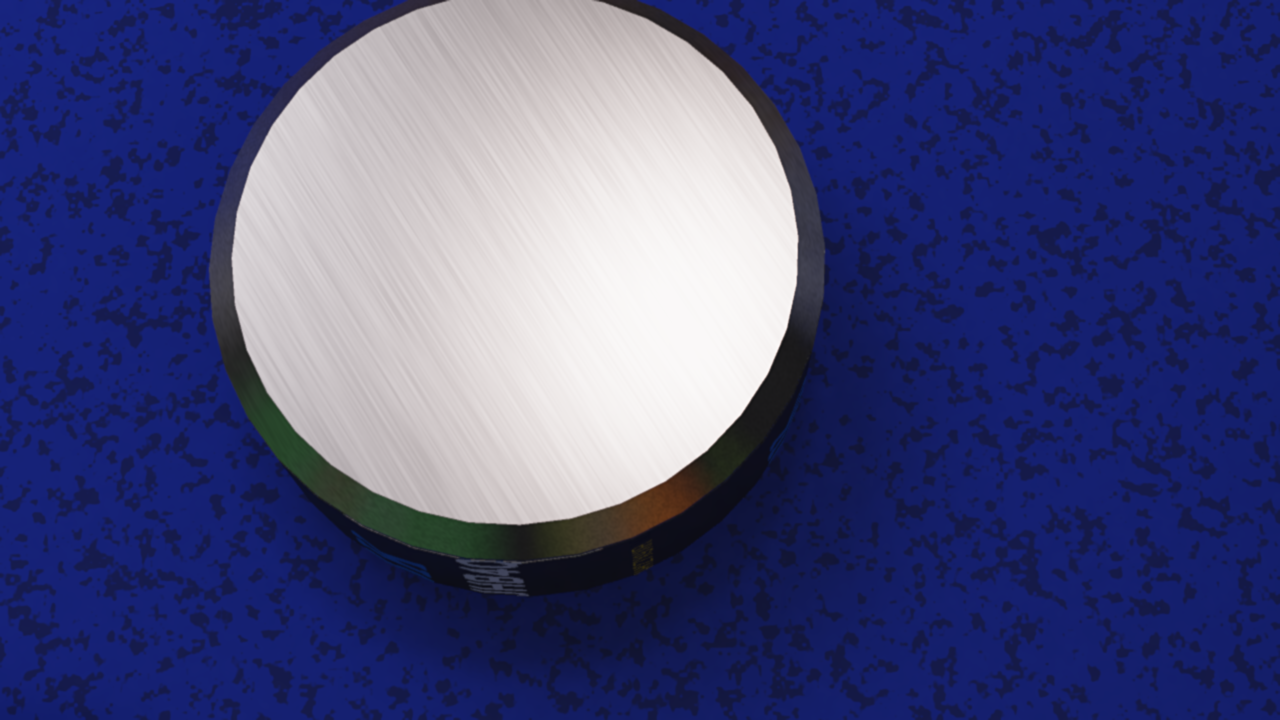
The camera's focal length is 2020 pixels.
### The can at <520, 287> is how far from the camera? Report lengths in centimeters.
27.3

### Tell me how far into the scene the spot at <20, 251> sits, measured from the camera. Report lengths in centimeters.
31.3

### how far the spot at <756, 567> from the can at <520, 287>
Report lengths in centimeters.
5.8

